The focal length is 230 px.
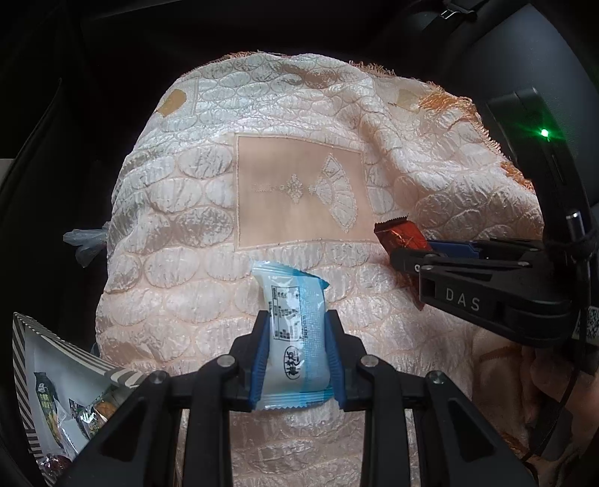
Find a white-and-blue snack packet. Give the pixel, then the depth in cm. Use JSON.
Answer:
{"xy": [290, 337], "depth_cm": 11.1}

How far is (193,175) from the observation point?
159 mm

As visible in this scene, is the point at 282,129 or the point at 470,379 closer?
the point at 470,379

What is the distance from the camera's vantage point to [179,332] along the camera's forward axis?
12.2cm

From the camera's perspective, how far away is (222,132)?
175 mm

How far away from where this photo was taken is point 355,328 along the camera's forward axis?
0.14 m

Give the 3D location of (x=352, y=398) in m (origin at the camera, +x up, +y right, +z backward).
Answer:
(-0.047, 0.019, -0.065)

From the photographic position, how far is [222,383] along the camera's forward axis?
0.07 metres

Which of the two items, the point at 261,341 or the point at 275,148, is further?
the point at 275,148

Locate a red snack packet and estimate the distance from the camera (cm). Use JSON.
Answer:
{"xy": [401, 236], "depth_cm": 16.8}

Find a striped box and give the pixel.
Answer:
(20, 336)

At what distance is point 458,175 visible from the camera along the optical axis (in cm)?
15.3

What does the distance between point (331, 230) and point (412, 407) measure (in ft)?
0.50

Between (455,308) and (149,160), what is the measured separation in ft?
0.85

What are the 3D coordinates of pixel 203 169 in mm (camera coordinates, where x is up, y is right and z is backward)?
(70, -74, -162)

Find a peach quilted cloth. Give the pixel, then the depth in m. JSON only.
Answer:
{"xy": [195, 240], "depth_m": 0.156}

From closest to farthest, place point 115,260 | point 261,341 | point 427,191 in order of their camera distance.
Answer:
point 261,341
point 115,260
point 427,191

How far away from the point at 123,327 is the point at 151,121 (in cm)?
24.3

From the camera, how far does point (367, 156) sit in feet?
0.74

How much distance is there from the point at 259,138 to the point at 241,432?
0.722ft

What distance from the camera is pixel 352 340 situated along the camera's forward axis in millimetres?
94
